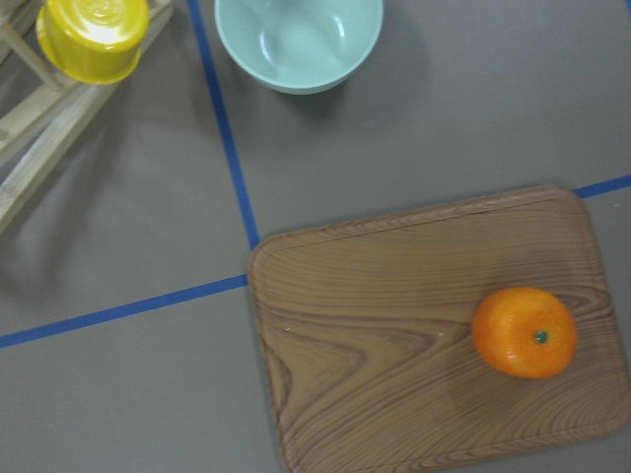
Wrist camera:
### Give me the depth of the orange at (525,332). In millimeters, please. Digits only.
350

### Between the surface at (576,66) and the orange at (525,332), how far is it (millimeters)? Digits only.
246

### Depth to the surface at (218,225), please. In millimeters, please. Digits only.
411

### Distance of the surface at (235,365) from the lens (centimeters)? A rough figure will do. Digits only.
39

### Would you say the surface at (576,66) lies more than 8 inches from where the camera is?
Yes.

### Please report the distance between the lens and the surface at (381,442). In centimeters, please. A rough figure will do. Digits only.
37

